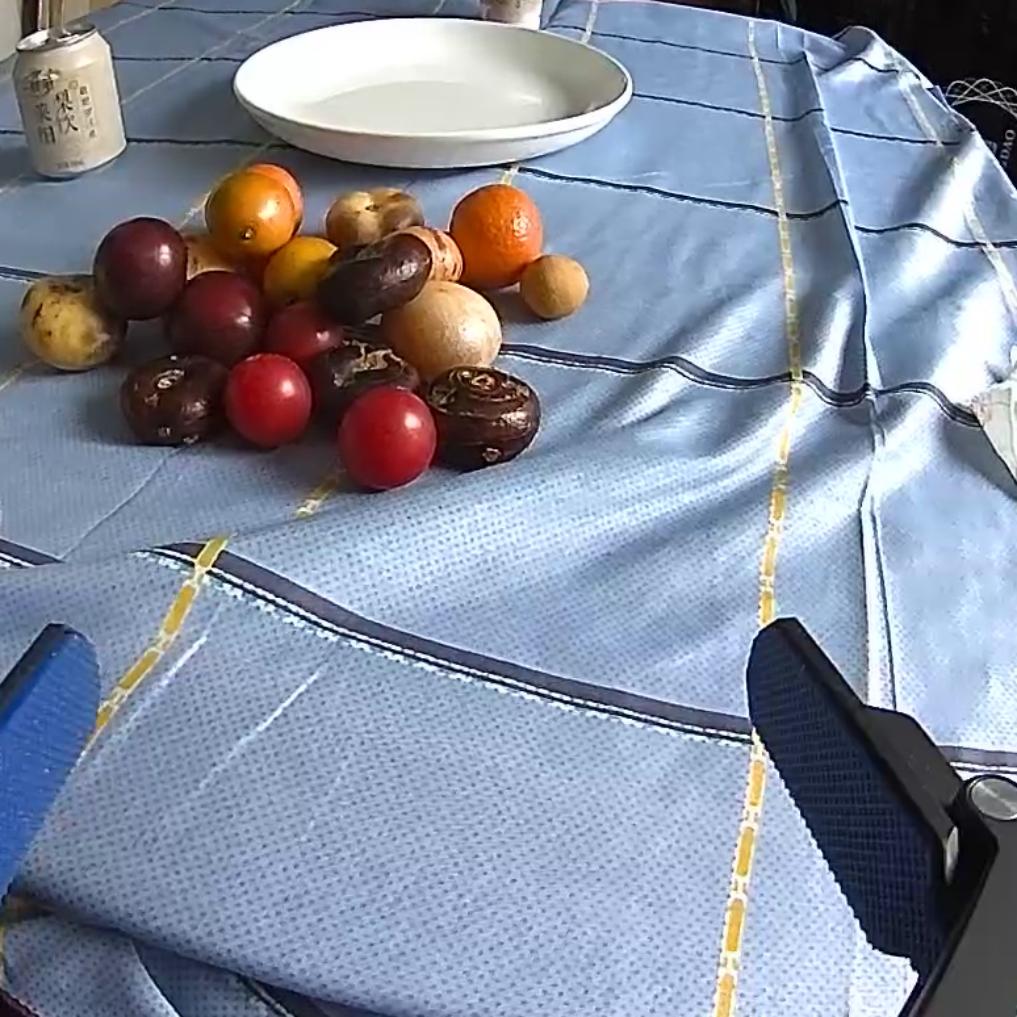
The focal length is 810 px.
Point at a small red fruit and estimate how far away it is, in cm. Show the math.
Position in the image: (389, 434)
Edges: (339, 453), (433, 422)
Size in pixels = sqrt((433 - 339)**2 + (453 - 422)**2) = 99 px
Actual size ~ 3.2 cm
Distance from the camera = focal length * actual size / size in pixels = 810 * 3.2 / 99 = 26.2 cm
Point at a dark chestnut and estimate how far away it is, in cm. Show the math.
Position in the image: (484, 410)
Edges: (476, 369), (495, 464)
Size in pixels = sqrt((495 - 476)**2 + (464 - 369)**2) = 97 px
Actual size ~ 3.4 cm
Distance from the camera = focal length * actual size / size in pixels = 810 * 3.4 / 97 = 28.4 cm
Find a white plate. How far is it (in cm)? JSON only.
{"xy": [404, 90], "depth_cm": 54.5}
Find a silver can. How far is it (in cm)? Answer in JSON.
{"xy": [61, 66], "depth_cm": 41.9}
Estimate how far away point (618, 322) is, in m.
0.344
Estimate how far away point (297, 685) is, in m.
0.194
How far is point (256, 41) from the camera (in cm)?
67.6
